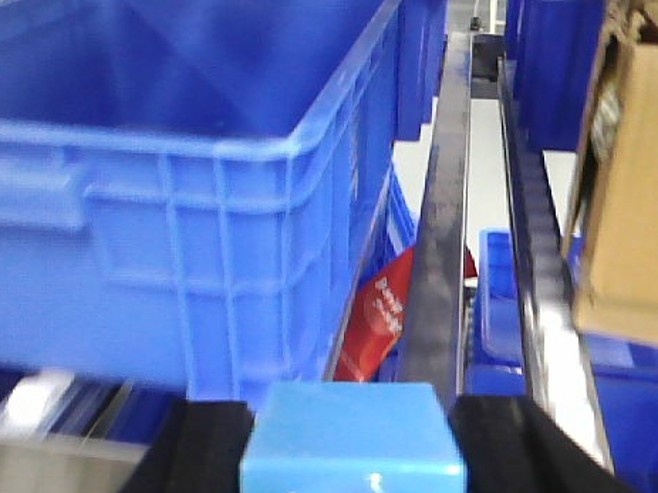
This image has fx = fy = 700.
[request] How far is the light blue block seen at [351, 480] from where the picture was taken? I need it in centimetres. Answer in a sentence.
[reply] It's 9.5 cm away.
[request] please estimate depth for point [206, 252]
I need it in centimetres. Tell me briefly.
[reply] Around 36.2 cm.
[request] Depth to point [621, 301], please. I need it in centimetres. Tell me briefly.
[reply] 45.6 cm.
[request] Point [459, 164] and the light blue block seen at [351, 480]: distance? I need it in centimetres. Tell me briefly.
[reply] approx 63.2 cm
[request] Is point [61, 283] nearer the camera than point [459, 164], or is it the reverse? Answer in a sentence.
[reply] Point [61, 283] is in front.
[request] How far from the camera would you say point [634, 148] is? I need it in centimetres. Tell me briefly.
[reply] Approximately 40.6 cm.
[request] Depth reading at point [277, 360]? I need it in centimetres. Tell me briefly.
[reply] Somewhere near 40.0 cm.
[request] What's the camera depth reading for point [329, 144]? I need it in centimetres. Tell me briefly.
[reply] 40.8 cm.
